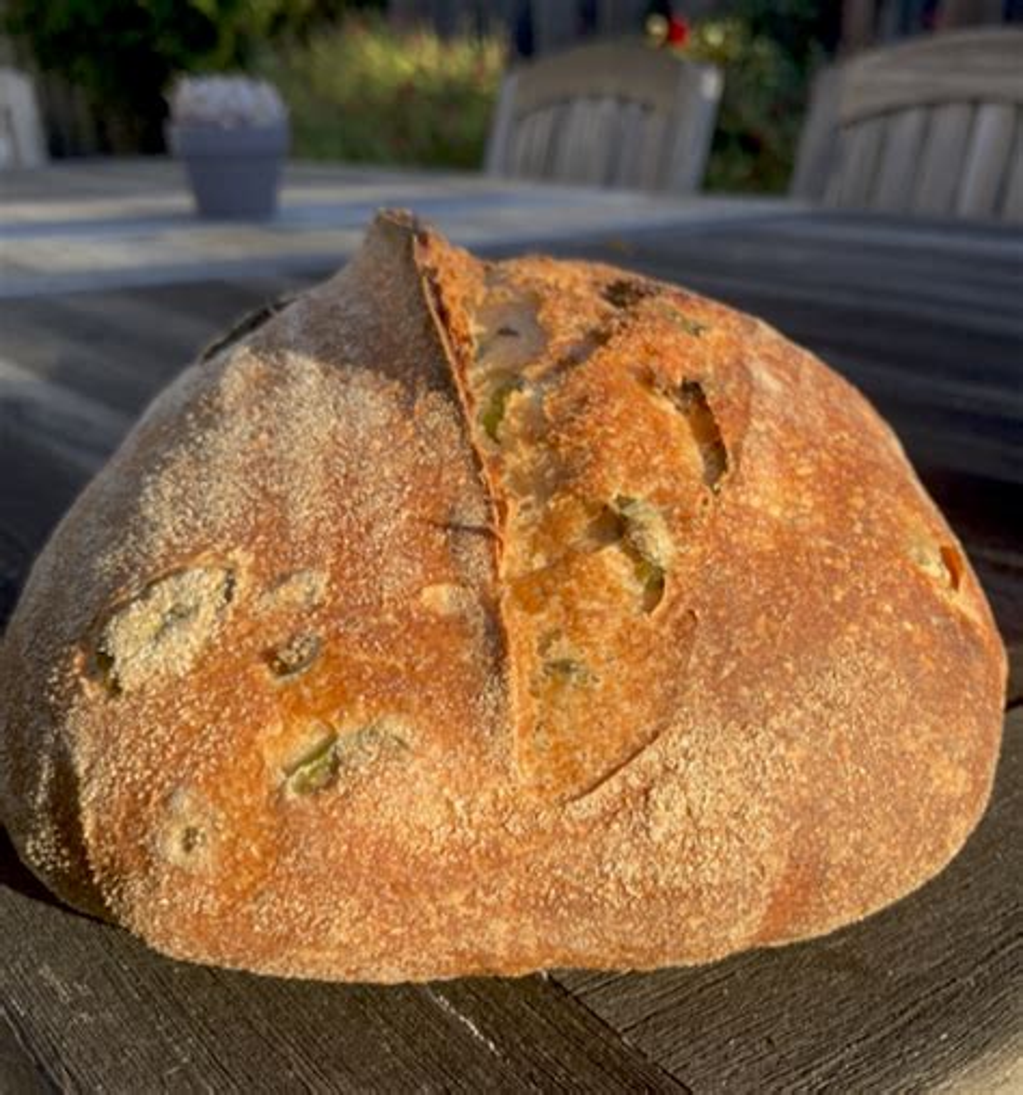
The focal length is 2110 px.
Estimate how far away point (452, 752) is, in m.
1.058
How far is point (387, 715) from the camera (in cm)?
106.1
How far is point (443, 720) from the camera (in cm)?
106.0
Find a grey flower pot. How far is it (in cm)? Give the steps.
Position in the image: (232, 167)
Opposite edges: (167, 139), (277, 188)
Apparent span = √((277 - 167)² + (188 - 139)²) = 120 px
Real span ≈ 12.0 cm
Distance from the camera = focal length · real span / apparent span = 2110 · 12.0 / 120 = 211.0 cm
